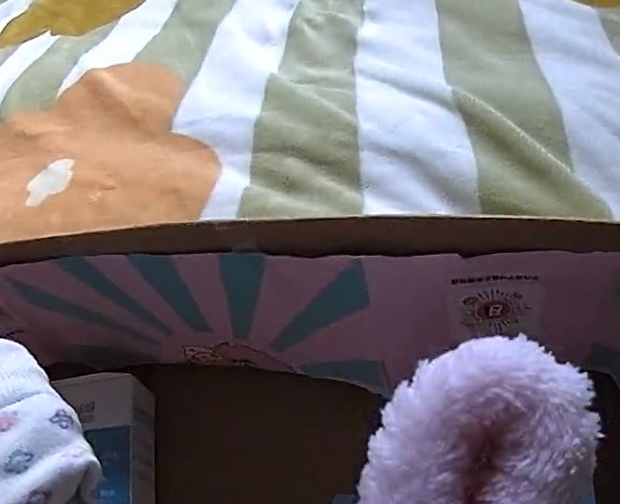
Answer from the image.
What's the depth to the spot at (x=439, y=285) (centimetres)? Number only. 17.2
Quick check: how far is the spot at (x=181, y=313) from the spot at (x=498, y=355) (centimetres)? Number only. 15.5
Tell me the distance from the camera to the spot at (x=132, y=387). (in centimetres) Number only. 24.2
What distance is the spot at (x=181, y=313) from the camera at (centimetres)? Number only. 22.0
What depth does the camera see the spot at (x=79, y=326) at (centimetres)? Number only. 24.3
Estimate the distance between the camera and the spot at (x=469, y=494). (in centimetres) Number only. 8.5
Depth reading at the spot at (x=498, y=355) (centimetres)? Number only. 8.8
